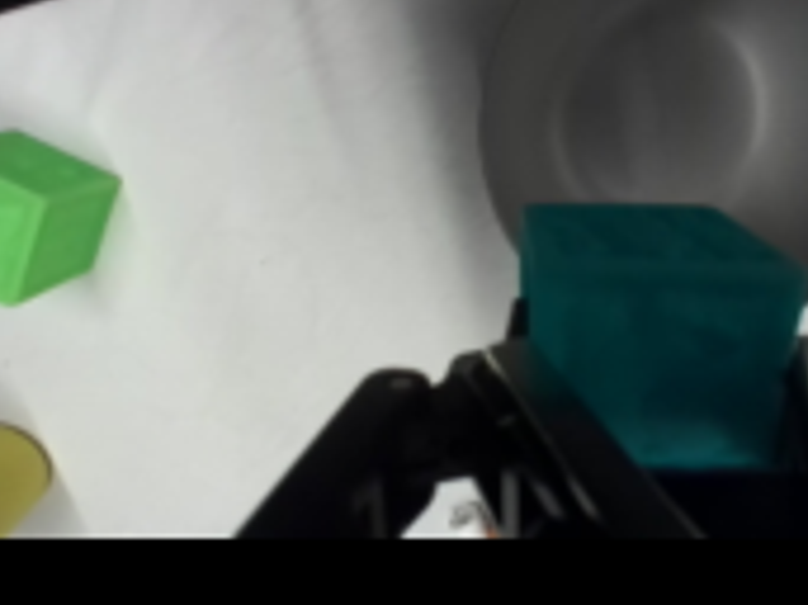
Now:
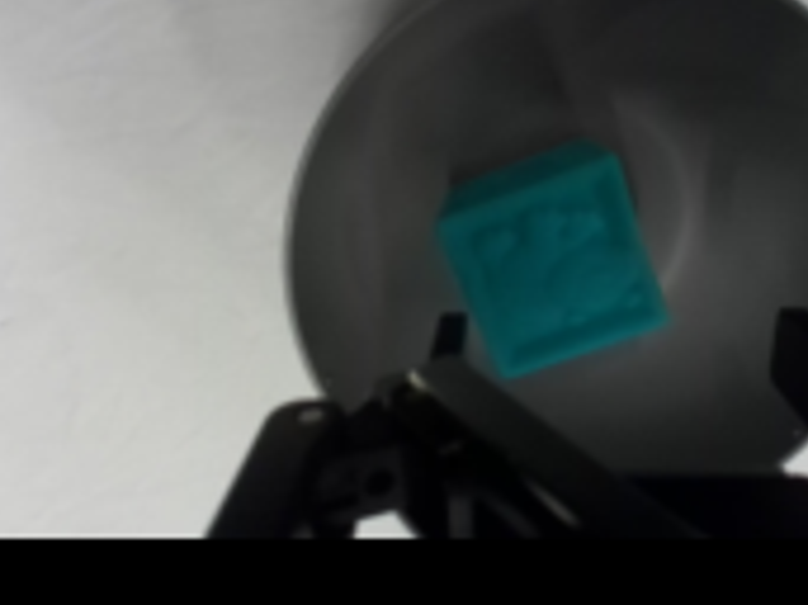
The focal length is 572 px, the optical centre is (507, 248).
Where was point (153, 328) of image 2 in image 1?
[365, 250]
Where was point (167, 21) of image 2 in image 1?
[355, 19]
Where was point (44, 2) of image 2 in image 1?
[273, 22]
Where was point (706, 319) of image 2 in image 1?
[785, 174]
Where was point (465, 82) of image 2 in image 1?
[571, 21]
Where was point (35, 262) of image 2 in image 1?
[281, 211]
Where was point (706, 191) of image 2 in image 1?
[769, 73]
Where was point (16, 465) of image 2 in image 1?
[279, 369]
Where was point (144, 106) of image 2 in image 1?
[344, 83]
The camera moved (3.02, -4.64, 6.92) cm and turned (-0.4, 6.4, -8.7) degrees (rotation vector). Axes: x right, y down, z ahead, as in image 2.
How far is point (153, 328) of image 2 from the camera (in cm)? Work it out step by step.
Same point in image 1: (365, 250)
Lens distortion: small
With the camera's turn undone = (365, 250) rotated by (0.4, -6.4, 8.7) degrees = (297, 219)
Disparity in x = 297 − 153 = 144 px
Pixels from centre = 297 − 507 = -210 px
Depth = (focal length × move right − pixels from centre × move ahead) ÷ disparity = (572 × 3.02 − (-210) × 6.92) ÷ 144 = (1727.44 − (-1453.2)) ÷ 144 = 3180.64 ÷ 144 = 22.1 cm
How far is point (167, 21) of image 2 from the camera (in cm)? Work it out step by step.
Same point in image 1: (355, 19)
Lens distortion: small
With the camera's turn undone = (355, 19) rotated by (0.4, -6.4, 8.7) degrees = (323, -19)
Disparity in x = 323 − 167 = 156 px
Pixels from centre = 323 − 507 = -184 px
Depth = (focal length × move right − pixels from centre × move ahead) ÷ disparity = (572 × 3.02 − (-184) × 6.92) ÷ 156 = (1727.44 − (-1273.28)) ÷ 156 = 3000.72 ÷ 156 = 19.2 cm
